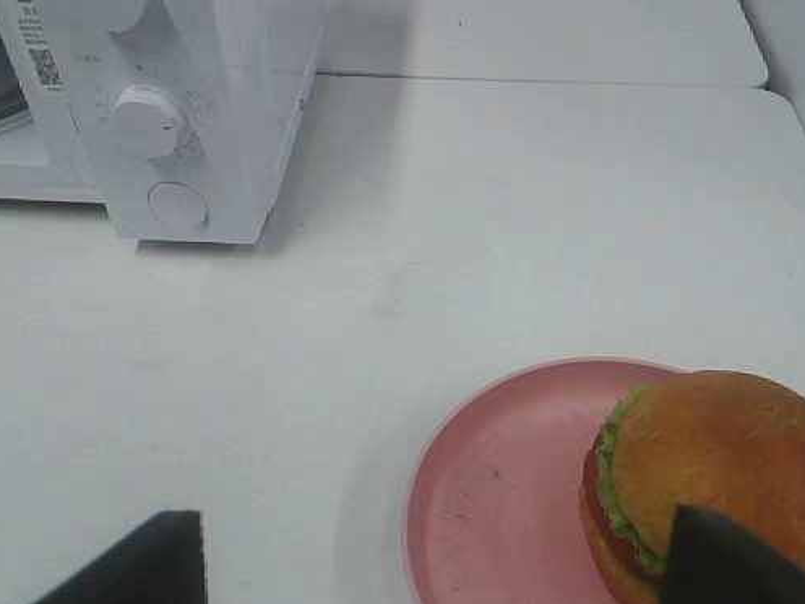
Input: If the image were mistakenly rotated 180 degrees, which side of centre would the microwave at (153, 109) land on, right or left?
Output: right
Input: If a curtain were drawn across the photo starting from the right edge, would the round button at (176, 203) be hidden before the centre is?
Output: no
